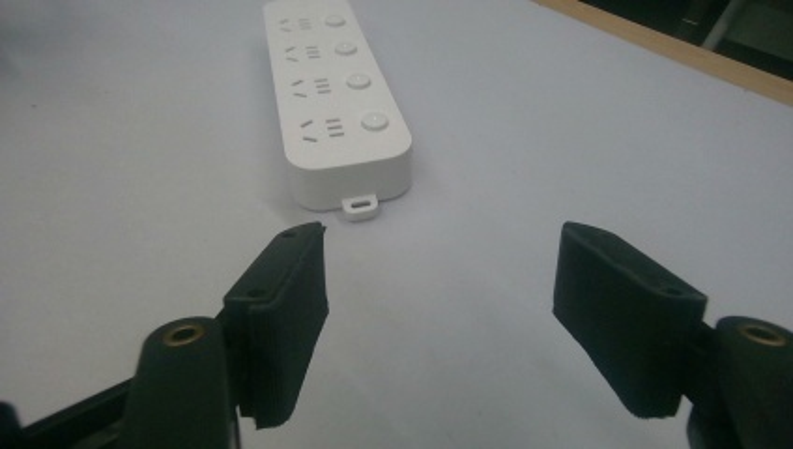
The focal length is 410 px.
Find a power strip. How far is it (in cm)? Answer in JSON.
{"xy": [348, 141], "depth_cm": 21.4}
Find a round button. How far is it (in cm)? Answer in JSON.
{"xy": [374, 120], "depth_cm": 22.3}
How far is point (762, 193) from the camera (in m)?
0.252
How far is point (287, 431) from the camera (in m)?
0.152
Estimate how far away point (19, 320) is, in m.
0.174
